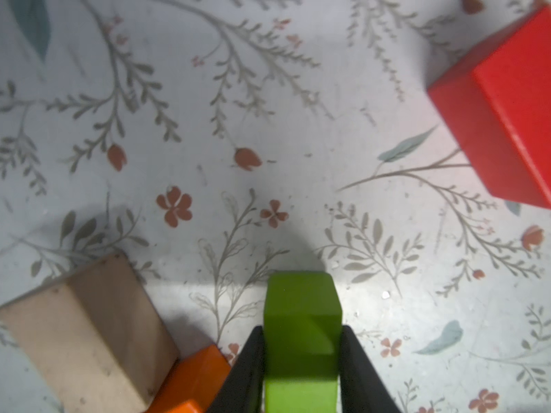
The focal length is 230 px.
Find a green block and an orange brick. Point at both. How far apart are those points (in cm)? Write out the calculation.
Green block: at (301, 307), depth ≈ 8.8 cm
Orange brick: at (191, 386), depth ≈ 9.9 cm
Difference in the image plane ≈ 6.0 cm
Depth difference = 9.9 - 8.8 = 1.1 cm
Distance = sqrt(difference in the image plane^2 + depth difference^2) = sqrt(6.0^2 + 1.1^2) = 6.1 cm
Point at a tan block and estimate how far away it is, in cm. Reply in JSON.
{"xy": [85, 326], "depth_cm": 8.6}
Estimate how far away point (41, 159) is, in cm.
10.1
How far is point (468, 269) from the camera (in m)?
0.118
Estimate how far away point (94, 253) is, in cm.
11.0
